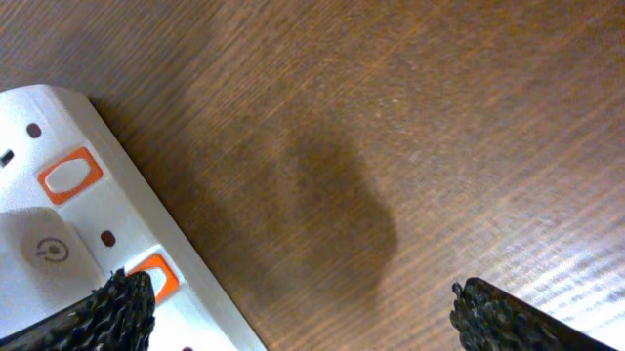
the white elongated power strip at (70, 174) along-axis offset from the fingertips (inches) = 1.7
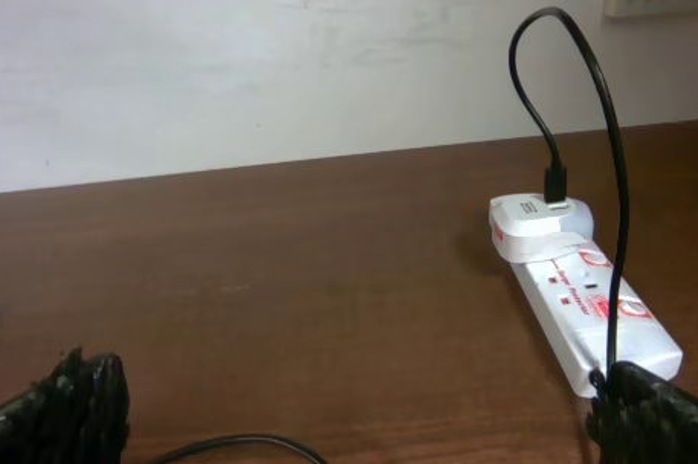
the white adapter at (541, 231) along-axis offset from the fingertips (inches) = 9.6
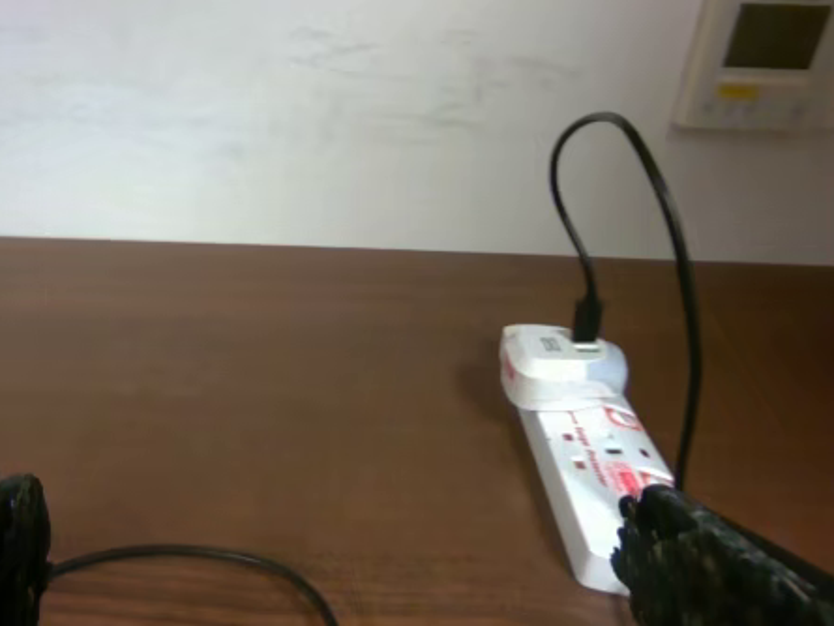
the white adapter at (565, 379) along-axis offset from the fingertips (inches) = 9.0
